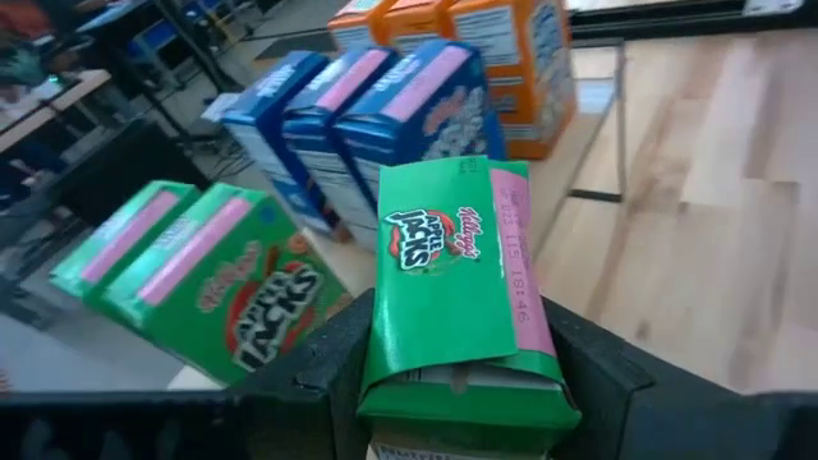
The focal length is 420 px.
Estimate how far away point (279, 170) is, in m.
0.279
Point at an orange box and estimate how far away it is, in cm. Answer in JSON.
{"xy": [418, 19], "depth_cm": 27.3}
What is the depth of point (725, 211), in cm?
39.2
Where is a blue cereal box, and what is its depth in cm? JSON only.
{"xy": [348, 77], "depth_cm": 22.6}
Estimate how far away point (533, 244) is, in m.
0.264
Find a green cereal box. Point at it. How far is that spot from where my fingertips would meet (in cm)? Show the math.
Where the fingertips would meet: pixel (450, 306), depth ≈ 11.0 cm
Green cereal box: pixel (228, 291), depth ≈ 18.0 cm
Ahead = object depth - fingertip depth = 18.0 - 11.0 = 7.0 cm
Right of the fingertips ≈ -9.1 cm
Down from the fingertips ≈ 0.6 cm
Total distance = √(ahead² + right² + down²) = √(7.0² + (-9.1)² + 0.6²) = 11.5 cm
